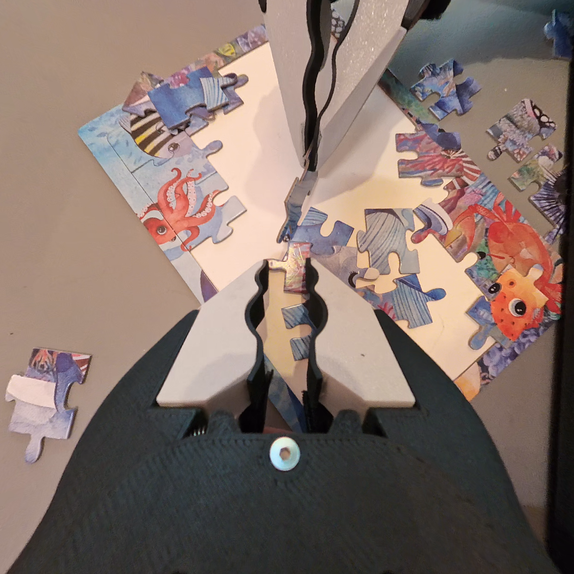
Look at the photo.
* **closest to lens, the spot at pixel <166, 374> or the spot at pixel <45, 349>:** the spot at pixel <166, 374>
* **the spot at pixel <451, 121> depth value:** 17.7 centimetres
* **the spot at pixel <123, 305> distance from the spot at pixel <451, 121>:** 26.0 centimetres
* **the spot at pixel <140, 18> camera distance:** 17.9 centimetres
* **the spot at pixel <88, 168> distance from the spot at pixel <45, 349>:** 11.8 centimetres
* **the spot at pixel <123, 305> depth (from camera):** 14.8 centimetres
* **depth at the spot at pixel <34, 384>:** 13.8 centimetres
